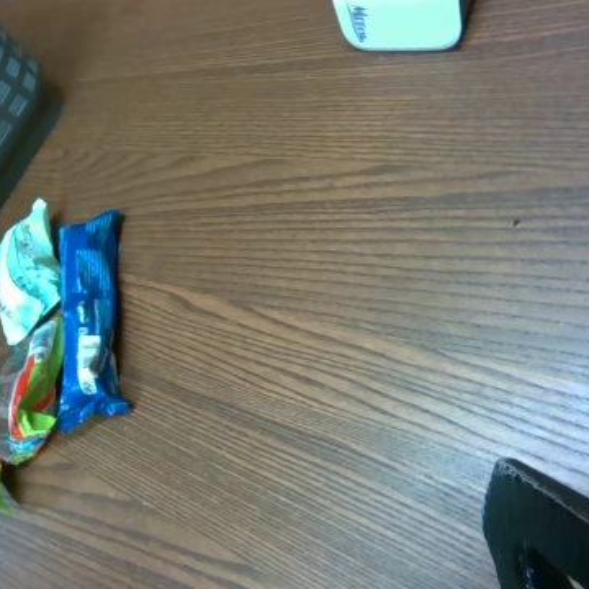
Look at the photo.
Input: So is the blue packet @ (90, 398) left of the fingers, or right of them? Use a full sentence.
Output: Aligning the TCP with the blue packet @ (90, 398) requires a shift to the left.
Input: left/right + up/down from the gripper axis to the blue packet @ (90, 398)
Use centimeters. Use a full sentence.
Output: The gripper should go 10.6 centimeters to the left and 17.3 centimeters down.
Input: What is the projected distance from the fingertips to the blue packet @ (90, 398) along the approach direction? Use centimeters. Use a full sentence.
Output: The approach depth from the fingertips to the blue packet @ (90, 398) is about 26.4 centimeters.
